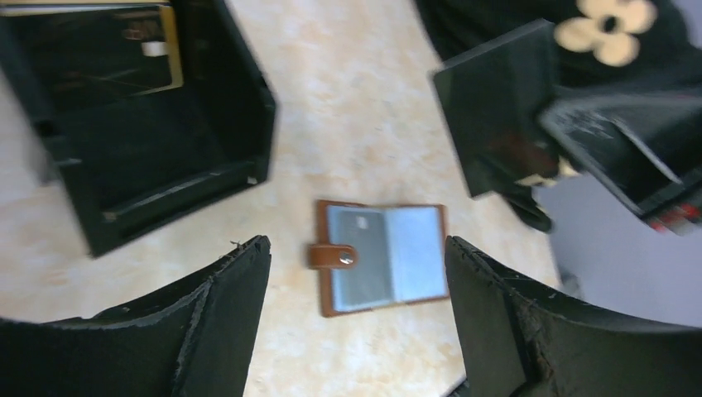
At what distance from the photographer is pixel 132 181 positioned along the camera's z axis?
231 millimetres

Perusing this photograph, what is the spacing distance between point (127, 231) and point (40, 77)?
0.322 feet

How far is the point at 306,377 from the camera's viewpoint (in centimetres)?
28.5

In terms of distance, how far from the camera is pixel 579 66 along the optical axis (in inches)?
18.66

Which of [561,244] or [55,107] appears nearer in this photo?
[55,107]

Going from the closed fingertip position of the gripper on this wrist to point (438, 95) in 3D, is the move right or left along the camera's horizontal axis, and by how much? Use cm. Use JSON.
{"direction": "right", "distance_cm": 3.7}

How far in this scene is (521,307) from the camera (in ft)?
0.26

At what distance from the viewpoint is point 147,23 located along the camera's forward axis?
0.730 feet

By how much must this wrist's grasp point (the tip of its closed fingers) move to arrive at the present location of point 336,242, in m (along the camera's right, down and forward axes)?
(-0.018, 0.020, 0.173)

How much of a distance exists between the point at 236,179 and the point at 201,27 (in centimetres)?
10.1

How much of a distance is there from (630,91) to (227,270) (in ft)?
0.63

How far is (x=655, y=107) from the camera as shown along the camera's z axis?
16.6cm

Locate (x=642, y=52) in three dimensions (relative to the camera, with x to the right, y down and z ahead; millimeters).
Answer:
(376, -192, 464)

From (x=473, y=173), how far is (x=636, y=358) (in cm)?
15.3

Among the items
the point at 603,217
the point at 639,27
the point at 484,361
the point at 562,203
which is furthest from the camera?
the point at 562,203

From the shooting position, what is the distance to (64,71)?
20.3 centimetres

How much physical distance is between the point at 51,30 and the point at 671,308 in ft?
2.90

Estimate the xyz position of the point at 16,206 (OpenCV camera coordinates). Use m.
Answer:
(-0.185, 0.004, 0.193)

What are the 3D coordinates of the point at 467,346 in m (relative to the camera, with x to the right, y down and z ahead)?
(0.036, 0.049, 0.117)

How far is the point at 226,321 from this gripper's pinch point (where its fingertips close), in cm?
6.4

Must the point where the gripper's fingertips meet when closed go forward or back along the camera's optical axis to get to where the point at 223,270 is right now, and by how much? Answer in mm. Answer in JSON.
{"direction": "back", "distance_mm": 46}

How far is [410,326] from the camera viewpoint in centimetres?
37.7

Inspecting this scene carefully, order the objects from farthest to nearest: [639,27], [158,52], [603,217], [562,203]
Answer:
[562,203]
[603,217]
[639,27]
[158,52]

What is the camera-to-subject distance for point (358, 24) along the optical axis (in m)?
0.43

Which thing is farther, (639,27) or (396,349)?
(639,27)

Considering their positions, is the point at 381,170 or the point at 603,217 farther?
the point at 603,217

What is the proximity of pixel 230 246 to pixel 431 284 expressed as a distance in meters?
0.21
